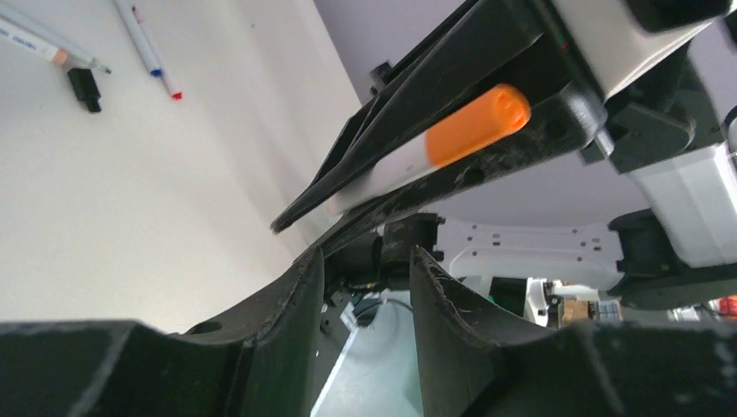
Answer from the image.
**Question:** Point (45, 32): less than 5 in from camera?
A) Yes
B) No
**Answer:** B

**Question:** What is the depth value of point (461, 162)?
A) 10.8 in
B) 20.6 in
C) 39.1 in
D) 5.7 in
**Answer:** D

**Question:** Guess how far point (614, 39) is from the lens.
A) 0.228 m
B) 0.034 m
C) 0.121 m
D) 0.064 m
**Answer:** C

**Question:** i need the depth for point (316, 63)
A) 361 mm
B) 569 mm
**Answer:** B

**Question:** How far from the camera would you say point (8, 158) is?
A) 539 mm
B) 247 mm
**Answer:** B

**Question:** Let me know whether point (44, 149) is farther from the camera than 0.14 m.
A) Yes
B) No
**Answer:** A

